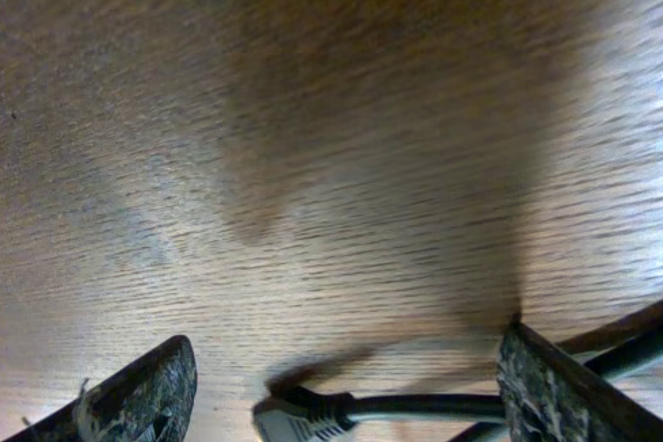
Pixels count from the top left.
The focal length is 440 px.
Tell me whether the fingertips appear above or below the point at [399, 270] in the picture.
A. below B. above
A.
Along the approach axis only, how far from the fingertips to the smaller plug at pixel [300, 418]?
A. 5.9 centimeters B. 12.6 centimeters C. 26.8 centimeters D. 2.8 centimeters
D.
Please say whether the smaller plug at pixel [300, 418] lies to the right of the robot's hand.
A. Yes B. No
B.
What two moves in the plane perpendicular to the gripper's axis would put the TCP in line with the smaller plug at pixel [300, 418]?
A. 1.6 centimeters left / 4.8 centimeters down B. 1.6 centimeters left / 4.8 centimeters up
A.
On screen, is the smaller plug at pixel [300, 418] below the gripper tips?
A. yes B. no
A.
